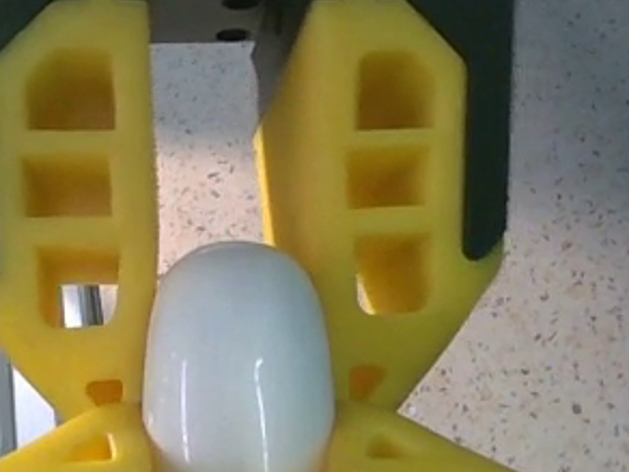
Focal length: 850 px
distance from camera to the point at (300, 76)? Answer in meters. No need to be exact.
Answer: 0.11 m.
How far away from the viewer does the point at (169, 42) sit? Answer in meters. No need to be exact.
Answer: 0.15 m, roughly.
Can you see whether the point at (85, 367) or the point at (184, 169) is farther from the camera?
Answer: Farther: the point at (184, 169)
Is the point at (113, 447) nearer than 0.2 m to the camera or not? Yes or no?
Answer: yes
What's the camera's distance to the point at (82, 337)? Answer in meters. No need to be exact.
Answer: Approximately 0.10 m.
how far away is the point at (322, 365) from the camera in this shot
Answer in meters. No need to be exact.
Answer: 0.09 m, roughly.
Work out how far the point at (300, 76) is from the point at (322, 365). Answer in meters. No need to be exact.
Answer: I'd say 0.04 m.
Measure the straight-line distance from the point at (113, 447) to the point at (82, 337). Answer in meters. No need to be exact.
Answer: I'd say 0.02 m.
